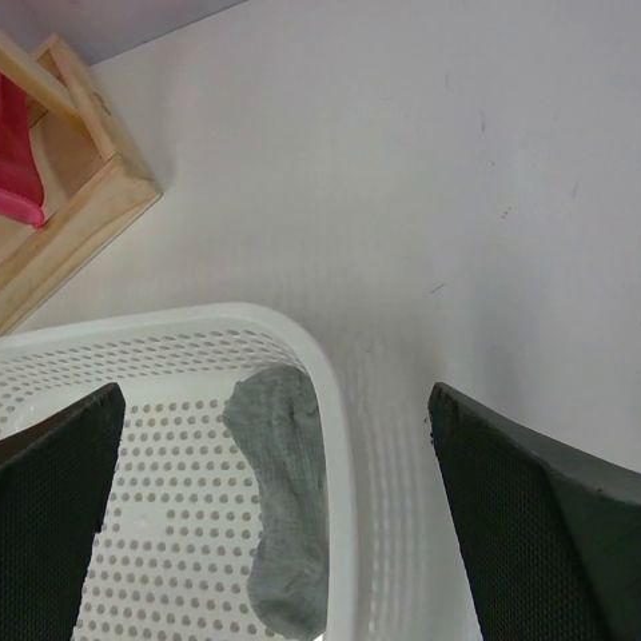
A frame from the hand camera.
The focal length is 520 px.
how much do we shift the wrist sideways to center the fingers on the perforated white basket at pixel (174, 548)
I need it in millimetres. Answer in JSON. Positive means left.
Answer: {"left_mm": 69}
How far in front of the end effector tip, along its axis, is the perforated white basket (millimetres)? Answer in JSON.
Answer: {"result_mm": 30}
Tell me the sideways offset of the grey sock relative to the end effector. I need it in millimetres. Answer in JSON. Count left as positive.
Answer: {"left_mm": 2}
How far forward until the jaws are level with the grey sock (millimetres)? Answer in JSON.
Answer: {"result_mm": 80}
